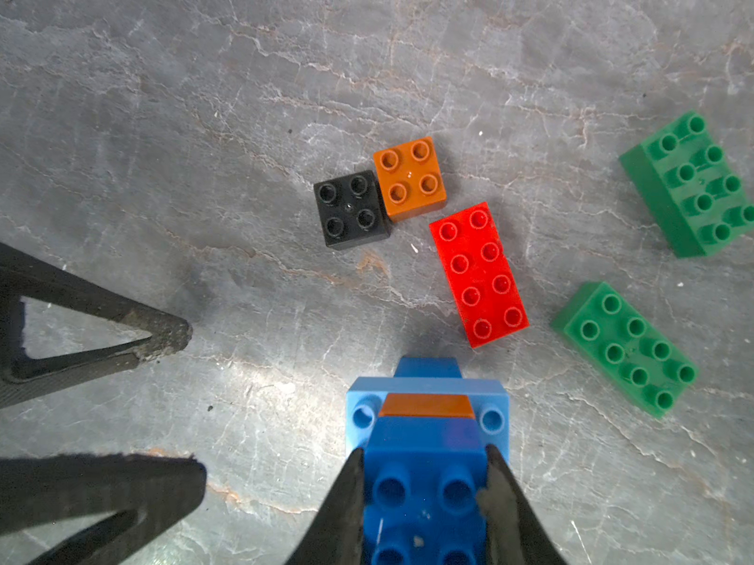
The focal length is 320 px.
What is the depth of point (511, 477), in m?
0.079
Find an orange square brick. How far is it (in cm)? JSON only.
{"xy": [409, 173], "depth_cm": 16.1}
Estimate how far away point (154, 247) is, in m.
0.184
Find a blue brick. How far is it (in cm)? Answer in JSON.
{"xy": [424, 457], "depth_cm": 8.1}
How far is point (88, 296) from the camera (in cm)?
13.7
